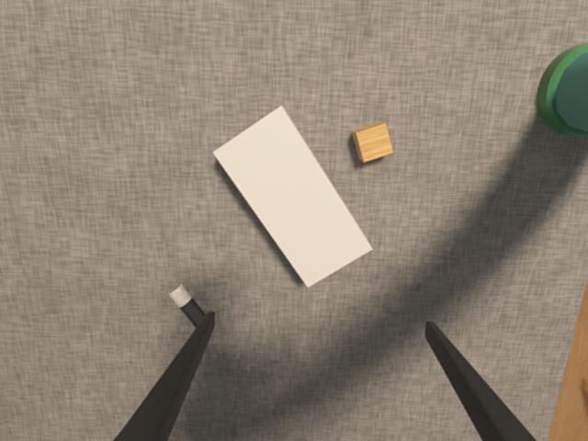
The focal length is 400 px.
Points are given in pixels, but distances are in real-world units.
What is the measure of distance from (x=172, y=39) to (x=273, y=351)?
363 millimetres

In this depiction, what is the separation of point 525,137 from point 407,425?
380 millimetres

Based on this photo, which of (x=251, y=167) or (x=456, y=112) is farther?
(x=456, y=112)

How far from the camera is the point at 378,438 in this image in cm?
52.8

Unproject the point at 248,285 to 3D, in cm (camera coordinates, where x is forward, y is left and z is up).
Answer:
(46.7, 5.3, -7.5)

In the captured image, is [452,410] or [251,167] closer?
[251,167]

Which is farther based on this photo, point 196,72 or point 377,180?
point 377,180

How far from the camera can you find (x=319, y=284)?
1.530 ft

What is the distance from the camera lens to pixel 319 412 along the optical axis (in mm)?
516

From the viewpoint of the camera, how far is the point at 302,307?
1.557ft

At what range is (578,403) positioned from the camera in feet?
5.337

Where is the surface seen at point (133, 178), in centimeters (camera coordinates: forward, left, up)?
(43.2, 17.2, 4.5)

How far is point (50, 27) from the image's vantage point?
391 millimetres

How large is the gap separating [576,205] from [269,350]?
38.5cm

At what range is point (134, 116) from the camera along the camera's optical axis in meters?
0.414

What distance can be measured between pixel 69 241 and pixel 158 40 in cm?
24.0

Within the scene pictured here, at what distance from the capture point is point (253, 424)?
522 mm
